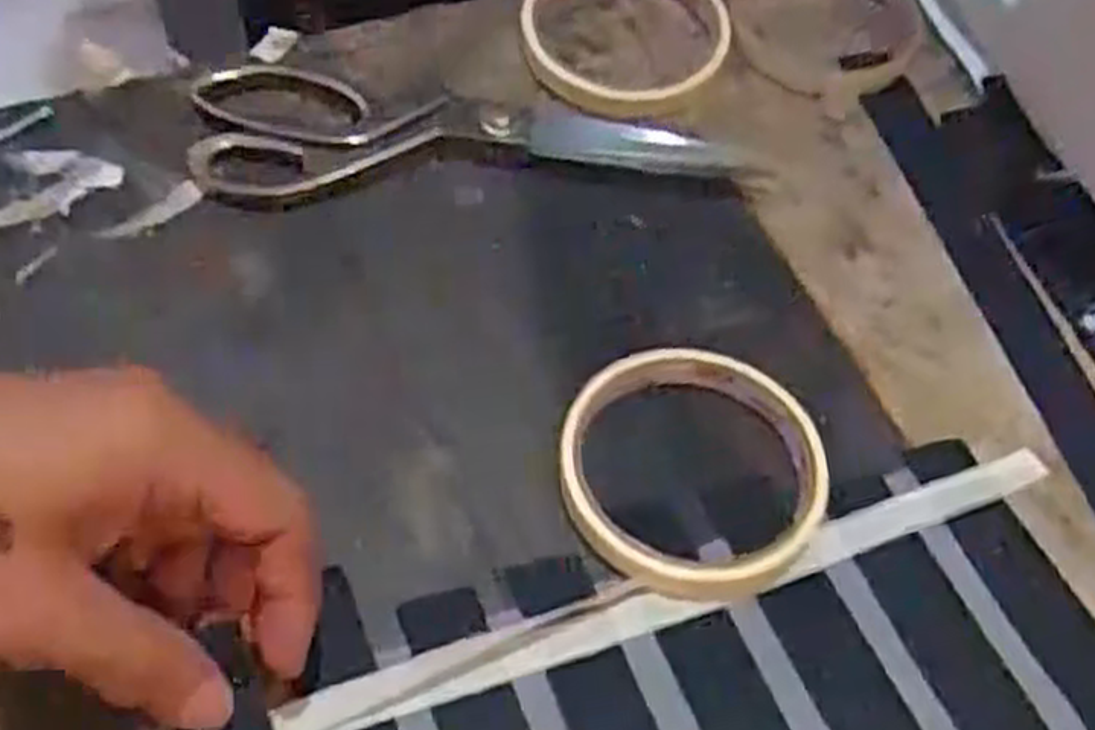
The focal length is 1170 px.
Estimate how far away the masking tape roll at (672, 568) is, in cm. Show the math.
Opposite edges: (558, 474), (829, 474)
Actual size across the view ≈ 9.0 cm
Apparent size = 829 − 558 = 271 px
Depth = focal length × actual size ÷ apparent size = 1170 × 9.0 ÷ 271 = 38.9 cm
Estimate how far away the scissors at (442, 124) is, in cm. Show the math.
Opposite edges: (186, 156), (752, 156)
Actual size across the view ≈ 22.6 cm
Apparent size = 752 − 186 = 566 px
Depth = focal length × actual size ÷ apparent size = 1170 × 22.6 ÷ 566 = 46.7 cm
